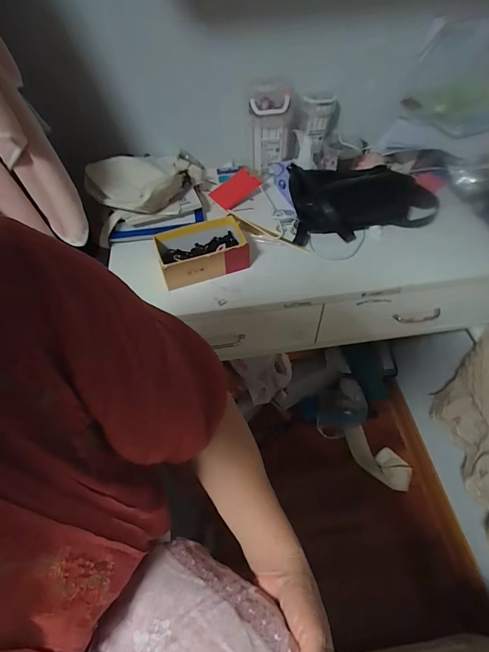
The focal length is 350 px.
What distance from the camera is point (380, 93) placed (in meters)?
0.908

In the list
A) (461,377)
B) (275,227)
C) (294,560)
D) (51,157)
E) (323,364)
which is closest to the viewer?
(294,560)

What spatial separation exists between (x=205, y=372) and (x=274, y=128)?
0.690 m

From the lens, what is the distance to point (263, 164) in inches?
35.03

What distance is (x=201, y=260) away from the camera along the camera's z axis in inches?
26.22

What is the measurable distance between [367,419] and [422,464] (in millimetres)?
221

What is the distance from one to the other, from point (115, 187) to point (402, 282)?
2.020 ft

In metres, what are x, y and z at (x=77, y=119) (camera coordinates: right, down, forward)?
(-0.440, -0.545, 0.924)

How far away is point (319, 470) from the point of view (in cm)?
133.1

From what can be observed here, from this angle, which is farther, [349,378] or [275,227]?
[349,378]

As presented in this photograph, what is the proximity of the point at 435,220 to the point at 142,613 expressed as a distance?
2.818 feet

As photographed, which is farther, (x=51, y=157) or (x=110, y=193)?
(x=110, y=193)

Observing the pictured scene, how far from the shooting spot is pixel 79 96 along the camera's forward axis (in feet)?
2.874

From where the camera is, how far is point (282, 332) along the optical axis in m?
0.766

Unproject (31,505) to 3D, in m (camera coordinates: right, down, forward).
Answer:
(-0.126, 0.106, 0.207)

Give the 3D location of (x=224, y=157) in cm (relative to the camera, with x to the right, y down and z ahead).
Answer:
(-5.1, -43.6, 90.8)

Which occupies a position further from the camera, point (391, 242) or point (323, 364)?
point (323, 364)

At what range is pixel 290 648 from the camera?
1.035 ft

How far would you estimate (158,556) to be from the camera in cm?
36.6

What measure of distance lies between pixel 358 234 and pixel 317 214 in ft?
0.362

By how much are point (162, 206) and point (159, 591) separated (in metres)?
0.663

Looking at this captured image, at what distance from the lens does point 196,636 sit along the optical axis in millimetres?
307

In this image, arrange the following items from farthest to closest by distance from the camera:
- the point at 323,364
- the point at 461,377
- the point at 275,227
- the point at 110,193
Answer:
the point at 323,364
the point at 461,377
the point at 275,227
the point at 110,193
